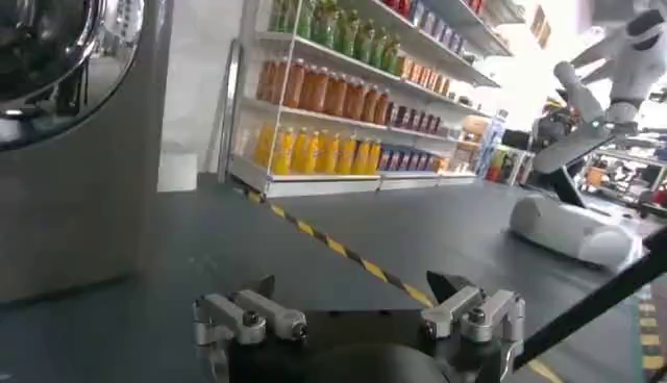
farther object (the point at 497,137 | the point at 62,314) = The point at 497,137.
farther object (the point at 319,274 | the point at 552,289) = The point at 552,289.
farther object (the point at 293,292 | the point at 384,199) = The point at 384,199.
